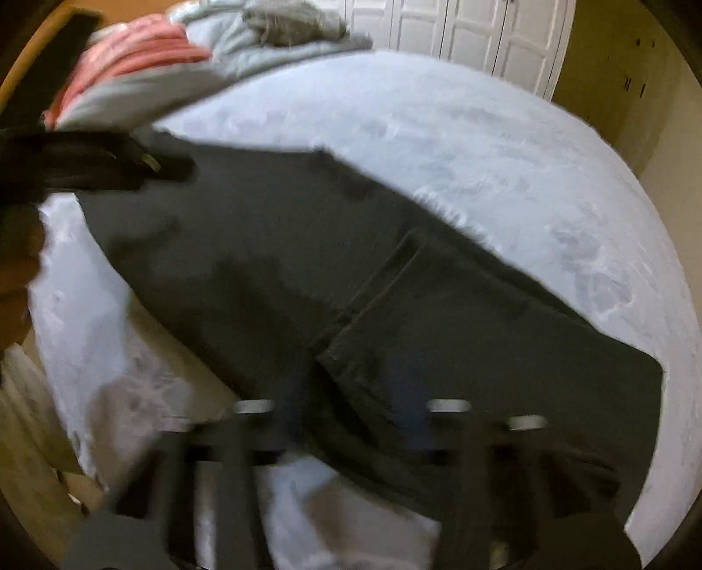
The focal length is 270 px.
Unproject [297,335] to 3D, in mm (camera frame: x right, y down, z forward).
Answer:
(-31, 29, 156)

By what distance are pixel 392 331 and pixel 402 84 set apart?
0.651m

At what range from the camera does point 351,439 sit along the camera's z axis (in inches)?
4.81

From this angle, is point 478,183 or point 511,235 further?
point 478,183

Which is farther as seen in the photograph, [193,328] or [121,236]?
[121,236]

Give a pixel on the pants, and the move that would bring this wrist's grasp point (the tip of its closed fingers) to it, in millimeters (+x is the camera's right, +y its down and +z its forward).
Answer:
(395,285), offset (29, -37, 51)

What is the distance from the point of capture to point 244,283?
175 mm

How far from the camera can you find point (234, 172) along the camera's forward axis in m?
0.254

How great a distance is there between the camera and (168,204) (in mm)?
226

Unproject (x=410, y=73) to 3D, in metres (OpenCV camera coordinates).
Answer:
(0.192, -0.666, 0.641)

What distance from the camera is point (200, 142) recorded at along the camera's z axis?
32.9cm

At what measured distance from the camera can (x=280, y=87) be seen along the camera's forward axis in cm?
50.6

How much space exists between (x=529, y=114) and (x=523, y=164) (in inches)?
17.89

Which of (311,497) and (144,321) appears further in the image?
(144,321)

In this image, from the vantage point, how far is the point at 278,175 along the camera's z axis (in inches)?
9.78

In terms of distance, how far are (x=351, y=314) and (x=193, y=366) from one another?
0.107 m

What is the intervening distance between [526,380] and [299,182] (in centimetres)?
24.9

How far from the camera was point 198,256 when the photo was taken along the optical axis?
0.621 feet
